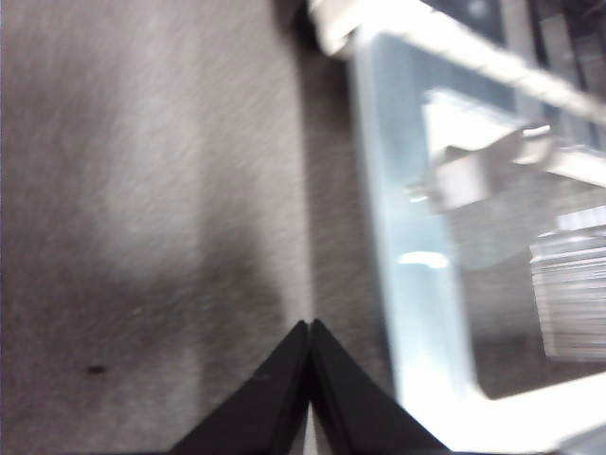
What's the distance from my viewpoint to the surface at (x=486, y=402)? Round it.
14 centimetres

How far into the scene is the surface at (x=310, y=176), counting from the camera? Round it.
17 centimetres

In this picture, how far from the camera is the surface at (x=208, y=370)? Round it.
13 centimetres

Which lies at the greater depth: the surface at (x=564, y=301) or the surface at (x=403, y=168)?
the surface at (x=564, y=301)

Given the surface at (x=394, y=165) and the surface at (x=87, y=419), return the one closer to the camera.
the surface at (x=87, y=419)

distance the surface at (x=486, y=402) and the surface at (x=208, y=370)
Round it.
9 centimetres

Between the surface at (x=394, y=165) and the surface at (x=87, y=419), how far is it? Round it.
11 centimetres

